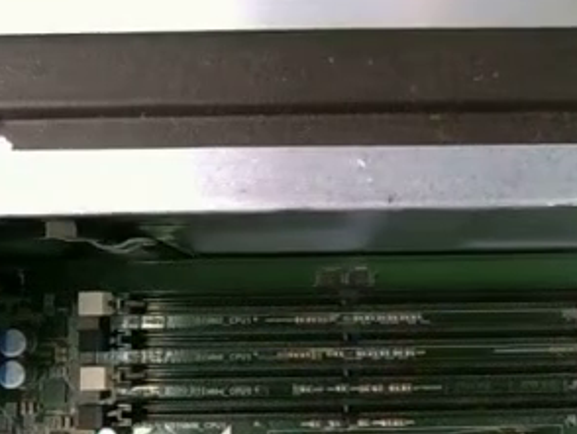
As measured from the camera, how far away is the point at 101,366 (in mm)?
210

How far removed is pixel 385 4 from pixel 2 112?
0.20 metres

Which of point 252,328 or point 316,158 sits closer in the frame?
point 316,158

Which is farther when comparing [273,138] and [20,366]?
[20,366]

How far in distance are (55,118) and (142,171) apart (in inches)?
0.41

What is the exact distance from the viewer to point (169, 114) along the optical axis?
82 millimetres

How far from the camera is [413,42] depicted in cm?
8.0

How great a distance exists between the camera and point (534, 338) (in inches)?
8.56

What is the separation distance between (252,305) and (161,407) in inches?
1.54

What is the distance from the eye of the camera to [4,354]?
227mm

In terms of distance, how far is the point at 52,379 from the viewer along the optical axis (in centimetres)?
22.8

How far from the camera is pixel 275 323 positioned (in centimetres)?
22.5

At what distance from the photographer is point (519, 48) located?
7.9 cm

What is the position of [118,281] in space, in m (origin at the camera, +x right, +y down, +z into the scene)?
(-0.049, 0.019, 0.231)

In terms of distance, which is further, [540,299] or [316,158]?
[540,299]

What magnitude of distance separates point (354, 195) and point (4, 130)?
0.04 meters

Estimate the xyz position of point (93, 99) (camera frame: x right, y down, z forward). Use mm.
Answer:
(-20, -12, 82)

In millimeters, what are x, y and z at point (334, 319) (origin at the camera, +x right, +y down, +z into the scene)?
(14, 30, 224)

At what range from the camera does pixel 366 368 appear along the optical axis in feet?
0.72

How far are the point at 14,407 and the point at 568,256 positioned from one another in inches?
6.59

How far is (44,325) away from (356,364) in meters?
0.09
